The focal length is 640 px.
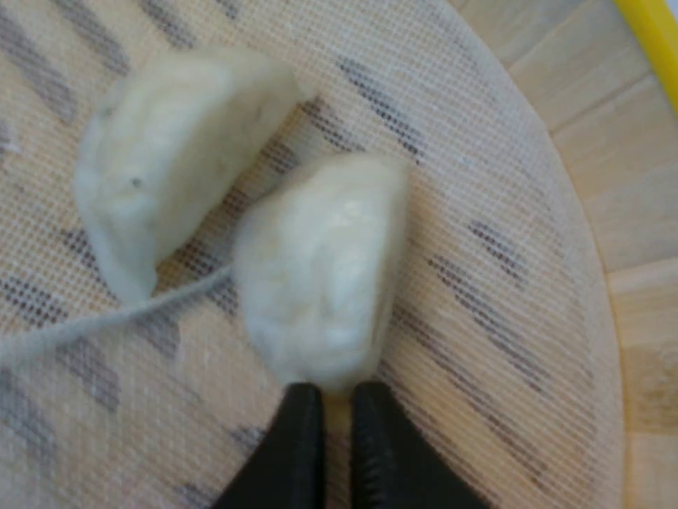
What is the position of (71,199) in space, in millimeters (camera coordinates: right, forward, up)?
(-48, 115, 10)

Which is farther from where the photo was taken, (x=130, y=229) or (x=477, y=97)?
(x=477, y=97)

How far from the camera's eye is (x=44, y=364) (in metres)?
0.108

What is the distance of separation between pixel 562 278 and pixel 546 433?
3.3 centimetres

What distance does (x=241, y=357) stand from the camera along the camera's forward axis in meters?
0.119

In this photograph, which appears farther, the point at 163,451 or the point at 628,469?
the point at 628,469

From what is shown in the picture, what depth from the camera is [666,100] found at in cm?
12.4

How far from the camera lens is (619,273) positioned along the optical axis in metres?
0.141

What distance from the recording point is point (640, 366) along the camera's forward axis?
13.7cm

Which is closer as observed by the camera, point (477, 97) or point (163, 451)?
point (163, 451)

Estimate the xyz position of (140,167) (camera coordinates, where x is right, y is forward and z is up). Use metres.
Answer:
(-0.033, 0.106, 0.015)

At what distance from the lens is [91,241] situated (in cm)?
11.2

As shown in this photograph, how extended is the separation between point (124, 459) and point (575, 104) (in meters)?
0.115

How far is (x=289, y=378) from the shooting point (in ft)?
0.385

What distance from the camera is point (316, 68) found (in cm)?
13.7

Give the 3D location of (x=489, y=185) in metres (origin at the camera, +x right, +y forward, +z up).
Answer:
(0.033, 0.143, 0.015)

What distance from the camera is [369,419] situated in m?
0.099

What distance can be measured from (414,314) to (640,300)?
48mm

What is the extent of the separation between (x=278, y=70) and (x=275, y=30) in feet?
0.066

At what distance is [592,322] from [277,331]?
71 millimetres

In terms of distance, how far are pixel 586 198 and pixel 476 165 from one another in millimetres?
25
